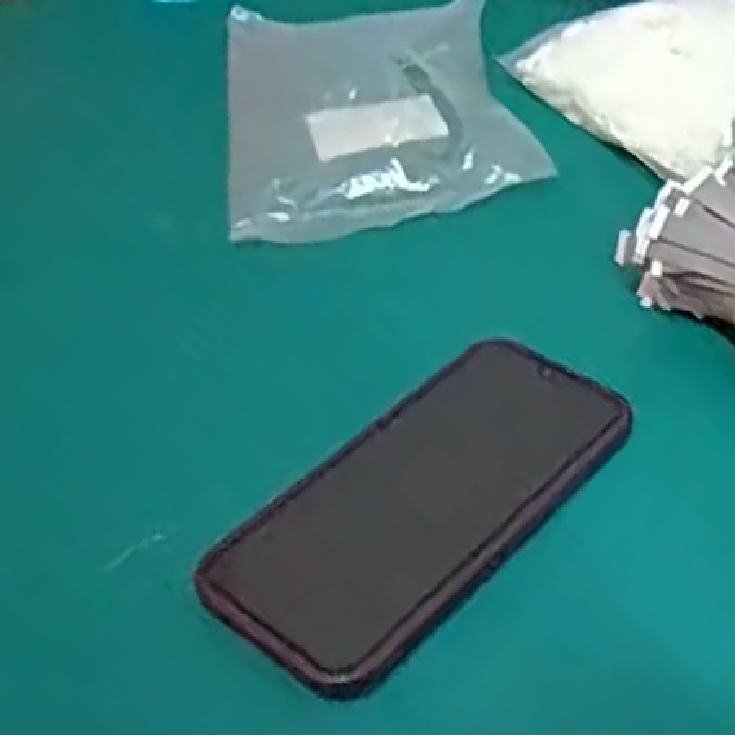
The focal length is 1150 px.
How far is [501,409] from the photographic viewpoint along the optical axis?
0.459m

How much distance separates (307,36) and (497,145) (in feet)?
0.455

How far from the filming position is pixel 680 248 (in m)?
0.446

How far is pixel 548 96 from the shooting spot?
0.620 m

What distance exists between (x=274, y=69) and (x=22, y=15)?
239mm

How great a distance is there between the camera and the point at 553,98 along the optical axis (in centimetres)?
61.9

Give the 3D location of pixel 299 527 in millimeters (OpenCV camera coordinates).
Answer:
(-23, 58, 425)

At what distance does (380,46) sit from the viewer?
2.123 feet

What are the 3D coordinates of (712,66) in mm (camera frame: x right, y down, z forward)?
(176, -154, 565)

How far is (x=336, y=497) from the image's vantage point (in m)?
0.433

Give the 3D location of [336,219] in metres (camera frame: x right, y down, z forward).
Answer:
(-0.013, -0.072, 0.568)

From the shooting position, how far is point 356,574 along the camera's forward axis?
44.7cm

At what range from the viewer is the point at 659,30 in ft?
1.935

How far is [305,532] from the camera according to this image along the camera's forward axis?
16.85 inches

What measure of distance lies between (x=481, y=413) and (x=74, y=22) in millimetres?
493
